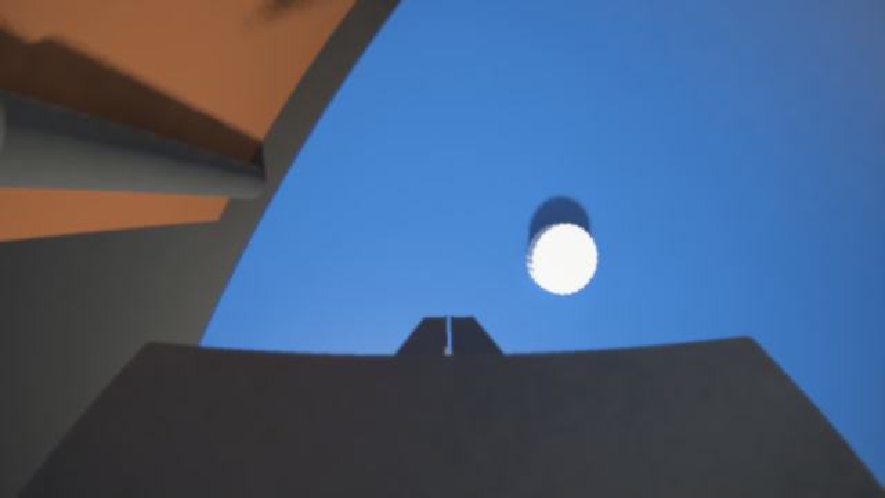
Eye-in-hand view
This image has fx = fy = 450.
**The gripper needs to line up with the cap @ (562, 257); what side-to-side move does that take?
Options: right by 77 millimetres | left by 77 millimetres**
right by 77 millimetres

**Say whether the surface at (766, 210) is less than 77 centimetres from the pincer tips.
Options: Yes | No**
Yes

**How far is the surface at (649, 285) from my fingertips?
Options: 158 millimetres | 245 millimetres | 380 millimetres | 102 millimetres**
245 millimetres

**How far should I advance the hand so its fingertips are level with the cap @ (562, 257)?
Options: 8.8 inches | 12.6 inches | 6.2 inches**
6.2 inches

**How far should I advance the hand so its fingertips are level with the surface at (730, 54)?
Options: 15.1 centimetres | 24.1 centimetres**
24.1 centimetres

